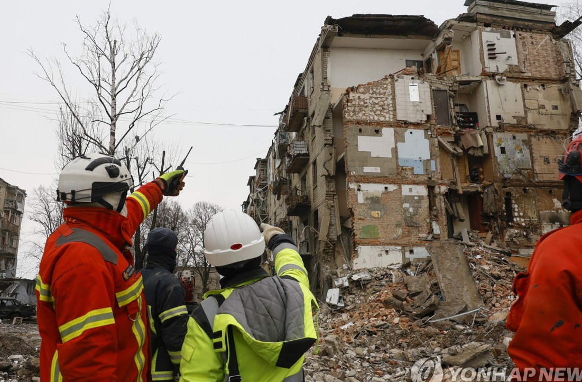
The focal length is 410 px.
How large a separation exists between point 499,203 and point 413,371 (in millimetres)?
16483

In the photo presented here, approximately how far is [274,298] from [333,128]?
2224 centimetres

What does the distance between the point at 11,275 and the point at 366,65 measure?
46922 millimetres

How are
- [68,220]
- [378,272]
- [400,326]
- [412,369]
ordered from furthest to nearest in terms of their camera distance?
[378,272]
[400,326]
[412,369]
[68,220]

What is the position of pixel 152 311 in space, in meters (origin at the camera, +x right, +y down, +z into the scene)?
(-1.05, 0.91, 3.07)

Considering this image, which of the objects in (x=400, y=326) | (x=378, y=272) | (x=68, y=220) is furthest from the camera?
(x=378, y=272)

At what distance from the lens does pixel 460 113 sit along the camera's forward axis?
22558 mm

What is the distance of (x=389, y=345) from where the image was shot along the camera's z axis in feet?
31.7

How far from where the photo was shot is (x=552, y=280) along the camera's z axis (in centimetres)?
168

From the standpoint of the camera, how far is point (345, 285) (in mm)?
17125

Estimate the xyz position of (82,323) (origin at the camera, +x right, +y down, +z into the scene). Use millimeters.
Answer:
(-924, 585, 1787)

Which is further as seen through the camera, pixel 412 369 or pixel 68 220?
pixel 412 369

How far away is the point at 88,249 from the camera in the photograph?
6.38 ft

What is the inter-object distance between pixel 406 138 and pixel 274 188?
14.1m

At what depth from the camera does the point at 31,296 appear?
104 feet

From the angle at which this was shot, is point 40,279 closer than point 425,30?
Yes

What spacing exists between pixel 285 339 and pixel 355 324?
1124cm

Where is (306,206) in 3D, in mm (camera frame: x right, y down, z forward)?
(1000, 991, 25762)

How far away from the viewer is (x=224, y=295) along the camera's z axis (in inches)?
79.2

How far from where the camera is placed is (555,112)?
22.3 m

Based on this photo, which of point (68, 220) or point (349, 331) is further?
point (349, 331)

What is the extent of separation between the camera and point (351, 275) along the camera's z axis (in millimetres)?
17443

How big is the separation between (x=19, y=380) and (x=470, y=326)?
976cm
